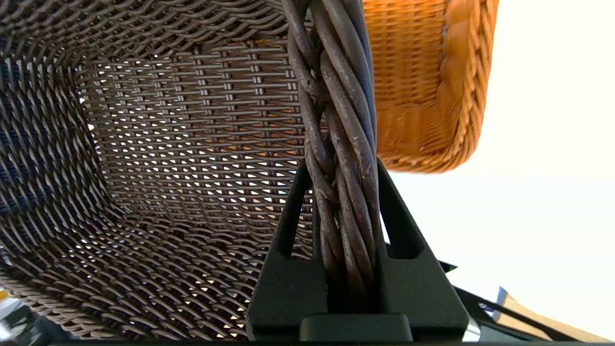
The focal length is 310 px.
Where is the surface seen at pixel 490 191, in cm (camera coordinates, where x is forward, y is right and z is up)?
(36.5, 25.9, -1.0)

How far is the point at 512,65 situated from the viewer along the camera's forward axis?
12.21 inches

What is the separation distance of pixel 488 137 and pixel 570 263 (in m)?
0.195

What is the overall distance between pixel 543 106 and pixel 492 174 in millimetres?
89

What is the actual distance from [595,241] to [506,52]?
0.821ft

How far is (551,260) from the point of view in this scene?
0.369 meters

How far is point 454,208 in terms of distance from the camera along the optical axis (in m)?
0.388

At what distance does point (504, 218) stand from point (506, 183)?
0.047 metres

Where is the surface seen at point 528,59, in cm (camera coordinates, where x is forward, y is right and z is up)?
(30.5, 25.9, 12.9)

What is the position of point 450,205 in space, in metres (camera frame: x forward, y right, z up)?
(0.388, 0.220, -0.028)

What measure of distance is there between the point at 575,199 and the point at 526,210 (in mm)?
50

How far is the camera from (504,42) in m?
0.304

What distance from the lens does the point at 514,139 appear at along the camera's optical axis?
13.27 inches

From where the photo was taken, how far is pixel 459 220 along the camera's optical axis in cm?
39.1

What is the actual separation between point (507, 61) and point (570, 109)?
86 millimetres

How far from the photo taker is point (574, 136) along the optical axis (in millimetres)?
320

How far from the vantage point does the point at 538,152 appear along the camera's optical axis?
13.19 inches

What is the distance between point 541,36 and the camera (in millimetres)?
295
